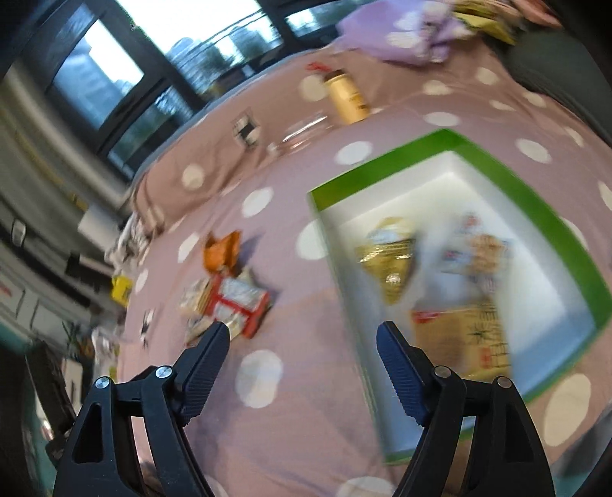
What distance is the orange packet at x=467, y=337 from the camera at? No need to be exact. 5 inches.
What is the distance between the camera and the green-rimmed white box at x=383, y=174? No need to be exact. 10 inches.
